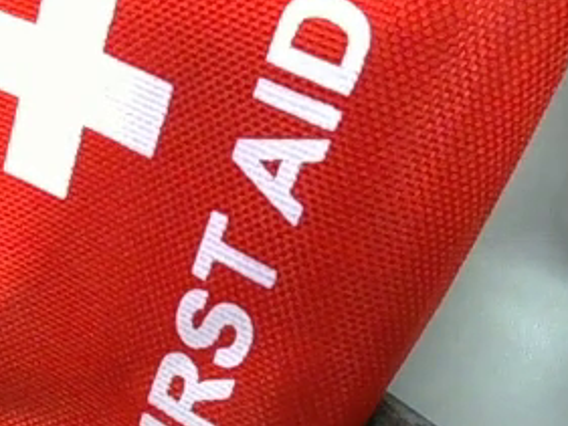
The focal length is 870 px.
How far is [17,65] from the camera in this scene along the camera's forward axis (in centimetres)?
12.6

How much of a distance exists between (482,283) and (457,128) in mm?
34

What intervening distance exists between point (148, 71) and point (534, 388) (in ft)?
0.261

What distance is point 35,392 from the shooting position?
5.40 inches

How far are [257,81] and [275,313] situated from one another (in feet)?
0.108

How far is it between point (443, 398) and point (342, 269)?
3.7 cm

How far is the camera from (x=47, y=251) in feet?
0.431

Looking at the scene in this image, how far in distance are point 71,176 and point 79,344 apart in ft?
0.087

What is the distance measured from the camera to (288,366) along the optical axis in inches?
5.02

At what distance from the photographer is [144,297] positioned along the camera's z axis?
0.423 feet

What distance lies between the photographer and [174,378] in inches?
5.17

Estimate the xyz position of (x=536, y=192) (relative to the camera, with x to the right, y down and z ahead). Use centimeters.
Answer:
(3.7, -0.3, 13.6)

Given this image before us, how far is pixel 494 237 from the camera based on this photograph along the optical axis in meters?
0.138

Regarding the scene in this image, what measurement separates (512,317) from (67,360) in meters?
0.071

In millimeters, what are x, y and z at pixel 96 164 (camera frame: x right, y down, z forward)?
(-28, -7, 127)

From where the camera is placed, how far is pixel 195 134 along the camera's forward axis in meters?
0.122

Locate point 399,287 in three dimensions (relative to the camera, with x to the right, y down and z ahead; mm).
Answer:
(16, 11, 124)

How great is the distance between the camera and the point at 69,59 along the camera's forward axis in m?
0.124
